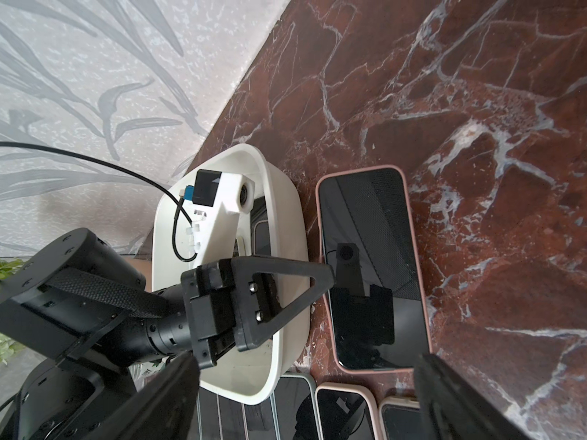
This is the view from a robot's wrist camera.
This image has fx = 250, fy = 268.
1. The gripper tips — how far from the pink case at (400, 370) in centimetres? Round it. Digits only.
15
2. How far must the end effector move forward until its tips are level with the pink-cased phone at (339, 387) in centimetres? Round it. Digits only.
11
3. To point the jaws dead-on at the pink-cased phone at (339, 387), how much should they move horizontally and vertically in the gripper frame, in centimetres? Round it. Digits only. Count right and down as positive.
4, 19
